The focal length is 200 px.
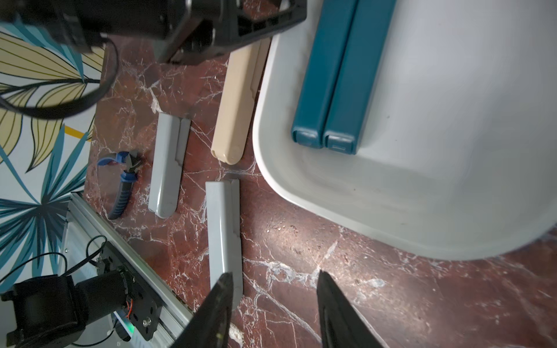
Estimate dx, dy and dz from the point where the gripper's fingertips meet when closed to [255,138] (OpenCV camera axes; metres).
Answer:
(-0.015, -0.075, 0.058)

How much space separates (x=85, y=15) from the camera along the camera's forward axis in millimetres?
79

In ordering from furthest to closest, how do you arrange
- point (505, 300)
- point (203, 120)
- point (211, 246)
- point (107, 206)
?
1. point (107, 206)
2. point (203, 120)
3. point (211, 246)
4. point (505, 300)

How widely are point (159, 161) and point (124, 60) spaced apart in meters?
0.261

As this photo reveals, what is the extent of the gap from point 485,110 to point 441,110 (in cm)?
2.5

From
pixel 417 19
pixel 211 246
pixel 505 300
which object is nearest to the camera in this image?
pixel 505 300

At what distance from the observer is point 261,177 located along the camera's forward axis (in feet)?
0.772

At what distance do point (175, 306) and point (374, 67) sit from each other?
0.386m

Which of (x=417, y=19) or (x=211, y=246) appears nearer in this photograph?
(x=417, y=19)

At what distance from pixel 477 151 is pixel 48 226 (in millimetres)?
818

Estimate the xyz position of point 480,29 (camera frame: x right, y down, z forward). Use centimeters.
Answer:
(15.0, -9.6, 14.1)

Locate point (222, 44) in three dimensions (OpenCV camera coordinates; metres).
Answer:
(-0.027, -0.063, 0.104)

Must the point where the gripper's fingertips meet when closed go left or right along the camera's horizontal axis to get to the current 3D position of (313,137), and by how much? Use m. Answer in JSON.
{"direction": "right", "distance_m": 0.033}

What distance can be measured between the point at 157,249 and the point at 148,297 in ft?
0.234

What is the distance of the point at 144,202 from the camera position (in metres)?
0.350

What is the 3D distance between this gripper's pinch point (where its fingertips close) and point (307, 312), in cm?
14.5

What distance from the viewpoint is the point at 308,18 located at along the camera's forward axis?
164 millimetres

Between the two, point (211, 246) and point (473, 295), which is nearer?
point (473, 295)

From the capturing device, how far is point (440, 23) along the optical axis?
5.99 inches

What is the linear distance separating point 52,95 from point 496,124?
2.349ft

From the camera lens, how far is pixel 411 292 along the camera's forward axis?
163 millimetres

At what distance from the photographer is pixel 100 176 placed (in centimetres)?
43.2

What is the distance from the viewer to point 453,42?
149mm

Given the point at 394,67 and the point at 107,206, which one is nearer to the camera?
the point at 394,67

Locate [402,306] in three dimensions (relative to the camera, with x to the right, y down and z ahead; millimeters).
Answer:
(109, 107, 166)

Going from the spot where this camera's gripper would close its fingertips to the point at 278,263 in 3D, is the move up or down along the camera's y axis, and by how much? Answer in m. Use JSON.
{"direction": "down", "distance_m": 0.046}

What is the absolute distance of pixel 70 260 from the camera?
19.40 inches
